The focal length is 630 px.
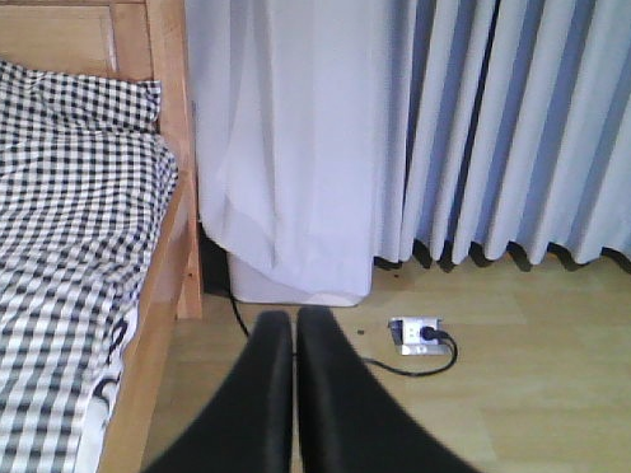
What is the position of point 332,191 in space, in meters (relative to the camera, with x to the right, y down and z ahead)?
(0.038, -0.100, 1.400)

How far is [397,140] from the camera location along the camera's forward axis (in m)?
1.49

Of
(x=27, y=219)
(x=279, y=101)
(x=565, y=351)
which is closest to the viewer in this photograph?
(x=27, y=219)

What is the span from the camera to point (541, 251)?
169.4 centimetres

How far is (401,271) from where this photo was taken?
1.71 meters

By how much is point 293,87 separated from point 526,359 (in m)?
0.80

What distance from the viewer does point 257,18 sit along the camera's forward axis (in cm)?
121.6

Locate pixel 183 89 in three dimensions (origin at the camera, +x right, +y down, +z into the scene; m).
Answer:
(-0.254, -0.284, 1.195)

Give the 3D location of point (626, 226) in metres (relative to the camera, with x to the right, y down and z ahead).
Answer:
(0.818, -0.028, 1.716)

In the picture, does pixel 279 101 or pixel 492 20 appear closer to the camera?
pixel 279 101

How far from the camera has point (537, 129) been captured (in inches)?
59.80

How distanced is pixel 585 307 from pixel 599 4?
723mm

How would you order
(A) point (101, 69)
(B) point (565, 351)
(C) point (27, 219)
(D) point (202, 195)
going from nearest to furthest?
(C) point (27, 219)
(A) point (101, 69)
(D) point (202, 195)
(B) point (565, 351)

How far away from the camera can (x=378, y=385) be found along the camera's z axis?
8.9cm

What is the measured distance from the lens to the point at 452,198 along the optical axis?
1.60 meters

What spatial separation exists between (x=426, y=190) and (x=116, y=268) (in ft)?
3.25

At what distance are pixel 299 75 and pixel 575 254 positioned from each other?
0.93m

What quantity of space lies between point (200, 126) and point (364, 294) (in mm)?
557

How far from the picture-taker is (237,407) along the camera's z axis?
85 mm

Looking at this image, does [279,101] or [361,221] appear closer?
[279,101]

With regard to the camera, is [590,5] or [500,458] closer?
[500,458]

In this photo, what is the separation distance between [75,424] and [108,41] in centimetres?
79.1

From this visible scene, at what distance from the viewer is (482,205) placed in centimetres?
165.2
